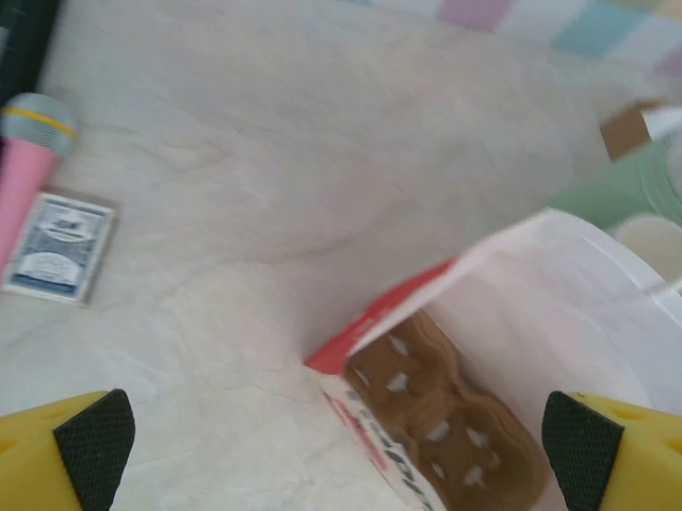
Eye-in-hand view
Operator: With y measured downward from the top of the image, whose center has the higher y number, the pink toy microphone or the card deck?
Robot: the card deck
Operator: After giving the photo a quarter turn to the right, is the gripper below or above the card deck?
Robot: below
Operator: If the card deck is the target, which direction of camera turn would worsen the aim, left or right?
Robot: right
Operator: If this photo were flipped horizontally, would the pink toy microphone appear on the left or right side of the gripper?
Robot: right
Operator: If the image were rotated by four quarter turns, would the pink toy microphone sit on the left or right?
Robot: left
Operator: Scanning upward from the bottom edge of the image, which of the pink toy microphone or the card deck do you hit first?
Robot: the card deck
